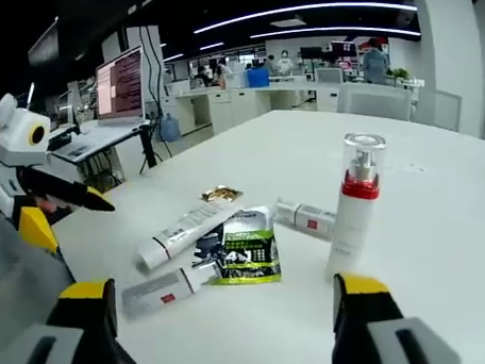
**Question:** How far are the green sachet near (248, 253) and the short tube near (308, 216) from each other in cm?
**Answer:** About 10 cm

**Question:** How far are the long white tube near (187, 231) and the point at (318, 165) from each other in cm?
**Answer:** About 35 cm

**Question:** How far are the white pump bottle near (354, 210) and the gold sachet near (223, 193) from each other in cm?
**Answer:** About 30 cm

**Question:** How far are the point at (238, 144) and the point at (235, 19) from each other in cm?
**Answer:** About 489 cm

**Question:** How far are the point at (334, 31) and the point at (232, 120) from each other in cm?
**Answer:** About 422 cm

